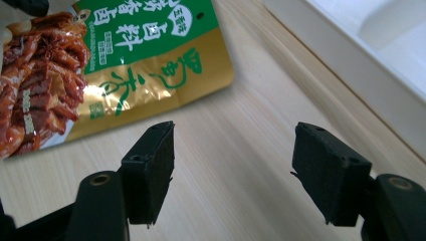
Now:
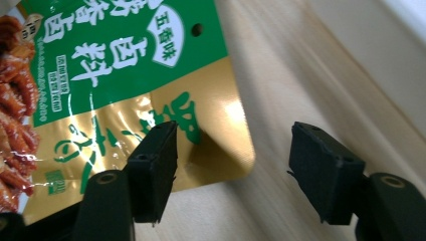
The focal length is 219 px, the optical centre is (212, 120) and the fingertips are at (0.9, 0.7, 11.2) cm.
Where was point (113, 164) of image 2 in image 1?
[140, 96]
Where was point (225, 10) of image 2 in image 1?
[216, 8]
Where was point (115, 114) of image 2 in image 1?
[143, 66]
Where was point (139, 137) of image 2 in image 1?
[161, 77]
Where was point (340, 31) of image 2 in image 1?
[281, 17]
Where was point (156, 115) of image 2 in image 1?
[172, 64]
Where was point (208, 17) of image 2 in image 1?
[207, 8]
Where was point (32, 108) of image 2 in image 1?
[84, 64]
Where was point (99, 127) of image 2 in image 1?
[132, 73]
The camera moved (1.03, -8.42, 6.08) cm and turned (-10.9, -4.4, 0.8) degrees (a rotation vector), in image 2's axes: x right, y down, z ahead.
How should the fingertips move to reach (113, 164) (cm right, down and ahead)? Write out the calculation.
Same point in image 1: (140, 96)
Lens distortion: small
Without the rotation = (140, 96) rotated by (10.9, 4.4, -0.8) degrees = (155, 54)
Disparity in y = 54 - 164 = -110 px
Pixels from centre = 54 - 120 = -66 px
Depth = (focal length * move down - pixels from centre * move ahead) / disparity = (219 * (-8.42) - (-66) * 6.08) / (-110) = (-1843.98 - (-401.28)) / (-110) = -1442.7 / (-110) = 13.1 cm
Right of the camera = (x - centre x) * depth / focal length = (113 - 212) * 13.1 / 219 = -5.9 cm
Down from the camera = (y - centre y) * depth / focal length = (164 - 120) * 13.1 / 219 = 2.6 cm
Offset = (right, down, depth) - fingertips = (-5.9, 2.6, 13.1) - (0.9, 0.7, 11.2) = (-6.8, 1.9, 1.9) cm
Between the fingers? no
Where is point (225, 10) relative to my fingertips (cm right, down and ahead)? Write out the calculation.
Same point in image 1: (216, 8)
Lens distortion: small
Without the rotation = (216, 8) rotated by (10.9, 4.4, -0.8) degrees = (232, -52)
Disparity in y = -52 - 10 = -62 px
Pixels from centre = -52 - 120 = -172 px
Depth = (focal length * move down - pixels from centre * move ahead) / disparity = (219 * (-8.42) - (-172) * 6.08) / (-62) = (-1843.98 - (-1045.76)) / (-62) = -798.22 / (-62) = 12.9 cm
Right of the camera = (x - centre x) * depth / focal length = (225 - 212) * 12.9 / 219 = 0.8 cm
Down from the camera = (y - centre y) * depth / focal length = (10 - 120) * 12.9 / 219 = -6.5 cm
Offset = (right, down, depth) - fingertips = (0.8, -6.5, 12.9) - (0.9, 0.7, 11.2) = (-0.1, -7.2, 1.7) cm
Between the fingers? no
